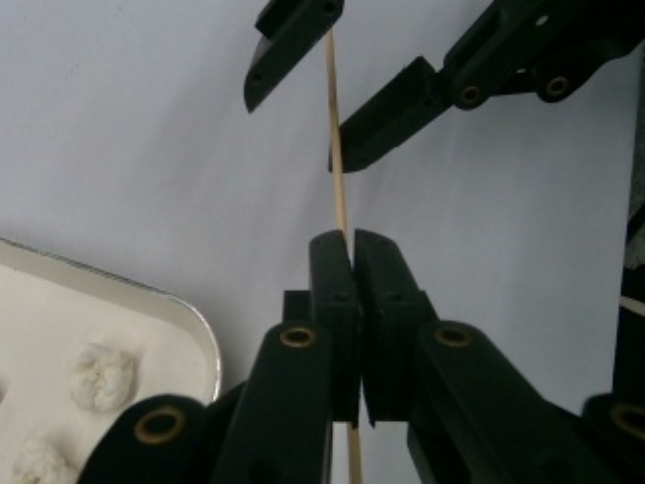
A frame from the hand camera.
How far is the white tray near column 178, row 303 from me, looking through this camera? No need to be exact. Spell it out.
Fifteen centimetres
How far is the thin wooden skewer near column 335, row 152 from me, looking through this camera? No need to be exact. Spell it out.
Fifteen centimetres
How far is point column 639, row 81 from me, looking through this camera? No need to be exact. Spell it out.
Twenty-one centimetres
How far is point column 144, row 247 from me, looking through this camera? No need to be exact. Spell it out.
Eighteen centimetres
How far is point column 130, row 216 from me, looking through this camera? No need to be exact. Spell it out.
Nineteen centimetres
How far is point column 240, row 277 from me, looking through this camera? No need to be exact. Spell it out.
Eighteen centimetres
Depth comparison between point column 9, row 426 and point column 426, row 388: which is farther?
Point column 9, row 426
